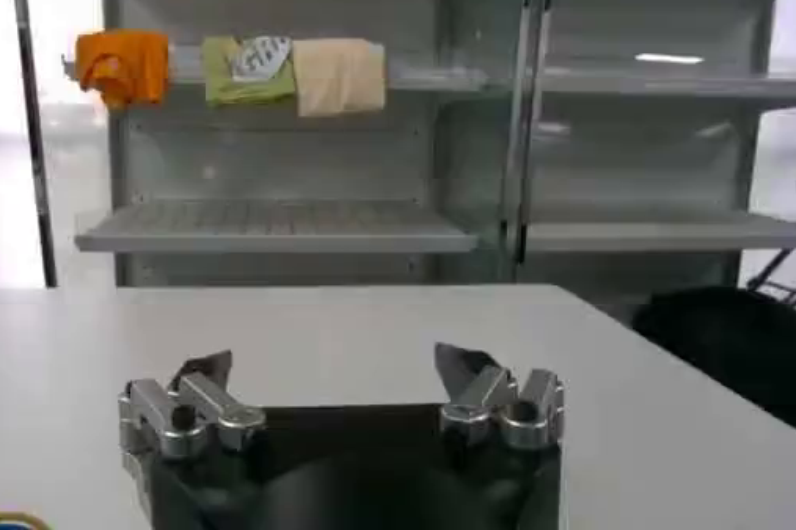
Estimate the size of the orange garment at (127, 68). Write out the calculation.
Physical size ≈ 18.6 cm
Edge pixels: (76, 68), (167, 68)
Apparent size = 167 - 76 = 91 px
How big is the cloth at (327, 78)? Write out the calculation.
Physical size ≈ 19.1 cm
Edge pixels: (295, 78), (385, 78)
Apparent size = 385 - 295 = 90 px
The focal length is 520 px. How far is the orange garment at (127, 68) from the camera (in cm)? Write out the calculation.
Depth = focal length · physical size / apparent size = 520 · 18.6 / 91 = 106.3 cm
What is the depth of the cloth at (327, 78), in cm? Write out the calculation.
Depth = focal length · physical size / apparent size = 520 · 19.1 / 90 = 110.4 cm
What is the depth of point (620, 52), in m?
1.530
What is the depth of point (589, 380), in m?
0.429
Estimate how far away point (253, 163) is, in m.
1.502
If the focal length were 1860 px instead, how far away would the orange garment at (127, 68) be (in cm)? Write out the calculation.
Depth = focal length · physical size / apparent size = 1860 · 18.6 / 91 = 380.2 cm
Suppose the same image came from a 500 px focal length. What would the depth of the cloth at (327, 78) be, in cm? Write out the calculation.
Depth = focal length · physical size / apparent size = 500 · 19.1 / 90 = 106.1 cm
